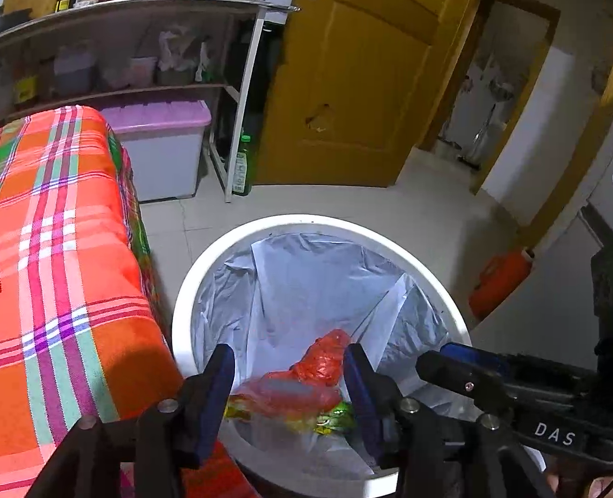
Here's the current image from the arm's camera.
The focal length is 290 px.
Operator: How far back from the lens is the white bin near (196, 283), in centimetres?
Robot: 18.6 centimetres
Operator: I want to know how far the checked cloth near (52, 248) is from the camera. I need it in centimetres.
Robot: 11.5 centimetres
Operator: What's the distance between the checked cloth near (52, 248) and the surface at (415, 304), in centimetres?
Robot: 30.6 centimetres
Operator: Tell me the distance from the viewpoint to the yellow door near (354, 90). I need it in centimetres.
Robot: 101.0 centimetres
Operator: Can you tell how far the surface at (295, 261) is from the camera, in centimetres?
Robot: 28.6 centimetres
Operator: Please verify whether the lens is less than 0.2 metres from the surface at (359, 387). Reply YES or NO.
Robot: YES
